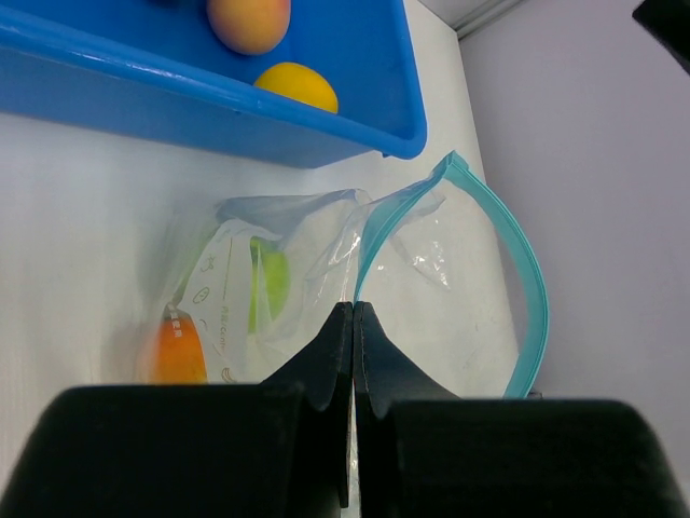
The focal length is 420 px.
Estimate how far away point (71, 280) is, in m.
0.27
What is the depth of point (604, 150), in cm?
67.5
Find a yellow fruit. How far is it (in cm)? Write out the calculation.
Location: (295, 81)
Opposite edges: (265, 71), (335, 95)
Size in pixels = sqrt((335 - 265)^2 + (95 - 71)^2) = 74 px
Physical size ≈ 6.4 cm
Depth = focal length * physical size / size in pixels = 420 * 6.4 / 74 = 36.3 cm
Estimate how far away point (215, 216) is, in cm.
35.5
